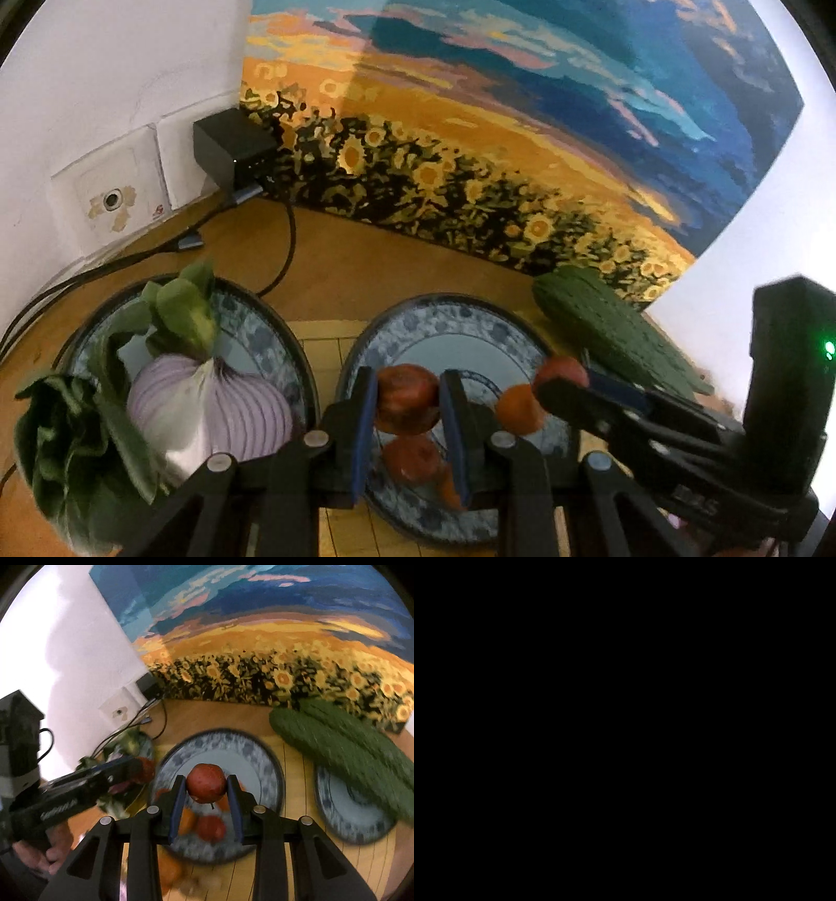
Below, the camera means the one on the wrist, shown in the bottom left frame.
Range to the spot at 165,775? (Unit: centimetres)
22.3 centimetres or so.

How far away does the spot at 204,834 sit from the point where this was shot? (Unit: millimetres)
Its depth is about 137 millimetres.

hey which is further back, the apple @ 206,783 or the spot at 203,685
That's the spot at 203,685.

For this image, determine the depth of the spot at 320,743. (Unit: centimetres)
About 12.0 centimetres.

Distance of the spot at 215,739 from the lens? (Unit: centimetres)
Maybe 22.5 centimetres.

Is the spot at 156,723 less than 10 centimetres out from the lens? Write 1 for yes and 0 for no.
0

